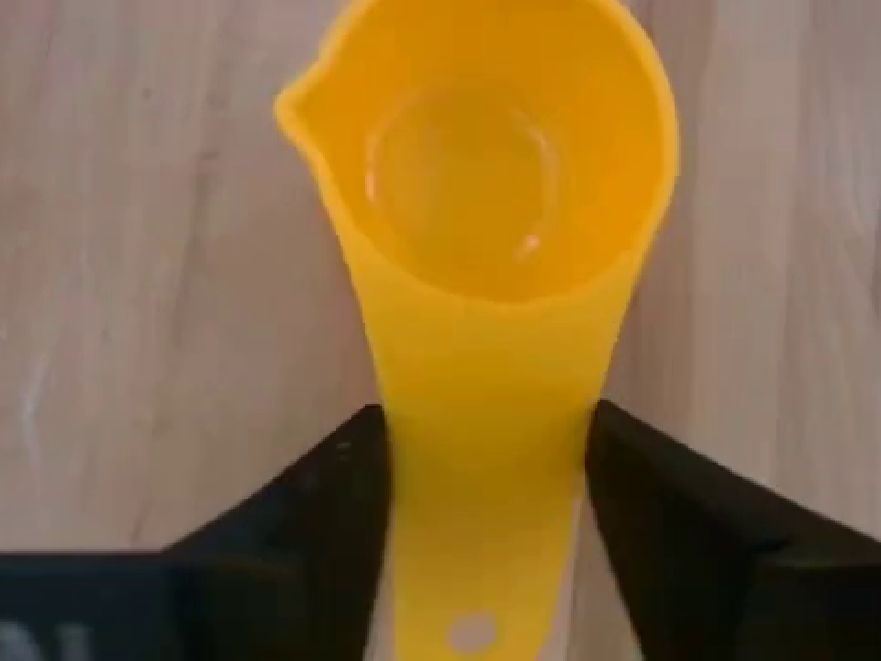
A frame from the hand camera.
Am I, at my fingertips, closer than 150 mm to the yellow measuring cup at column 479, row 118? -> Yes.
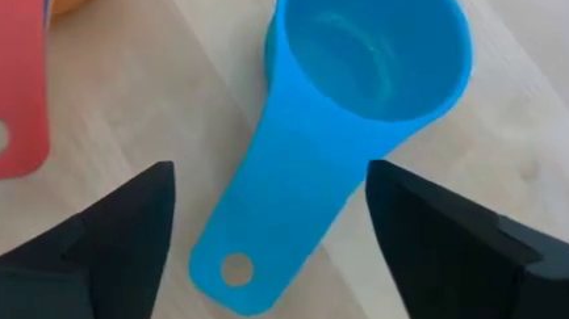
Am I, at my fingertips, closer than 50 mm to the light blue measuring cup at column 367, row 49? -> No.
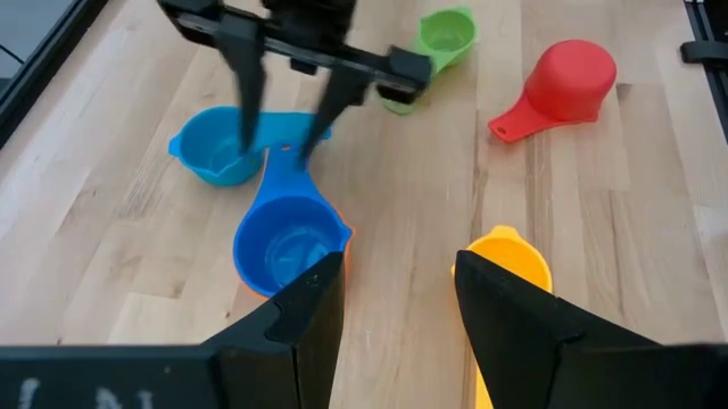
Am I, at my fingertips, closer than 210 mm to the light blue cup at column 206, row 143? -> No.
